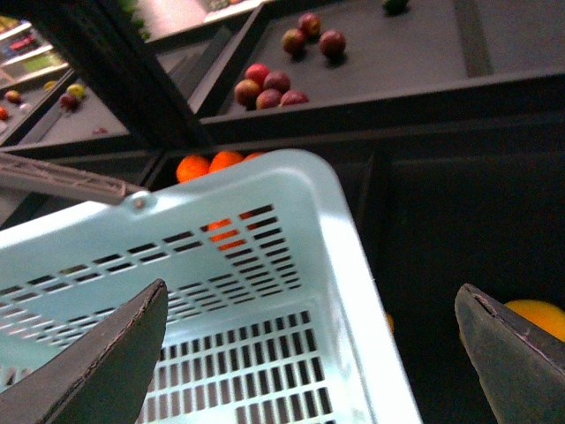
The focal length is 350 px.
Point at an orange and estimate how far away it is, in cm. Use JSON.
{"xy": [192, 167], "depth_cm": 84.7}
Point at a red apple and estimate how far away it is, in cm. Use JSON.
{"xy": [258, 71], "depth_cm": 103.3}
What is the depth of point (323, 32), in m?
1.153
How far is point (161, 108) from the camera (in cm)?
82.5
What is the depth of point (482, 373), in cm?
8.8
